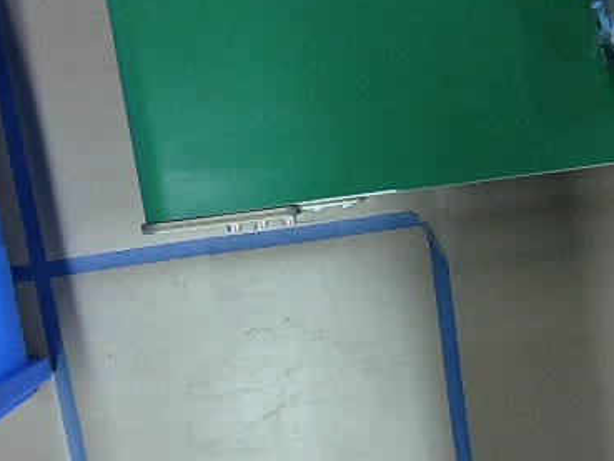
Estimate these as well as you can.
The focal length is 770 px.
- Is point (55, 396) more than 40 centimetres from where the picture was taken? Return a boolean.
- True
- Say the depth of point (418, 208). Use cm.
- 45.6 centimetres.
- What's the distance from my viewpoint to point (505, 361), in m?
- 0.460 metres.
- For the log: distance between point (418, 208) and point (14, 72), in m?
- 0.249 metres.
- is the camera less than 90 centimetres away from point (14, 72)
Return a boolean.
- True
